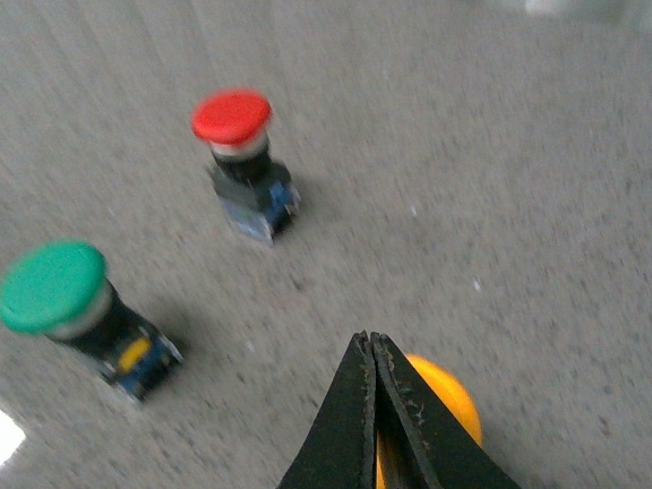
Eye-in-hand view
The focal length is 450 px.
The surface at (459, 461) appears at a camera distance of 63 millimeters.
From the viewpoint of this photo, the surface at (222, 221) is 273 millimeters away.
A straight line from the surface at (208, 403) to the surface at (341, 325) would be 72 millimeters long.
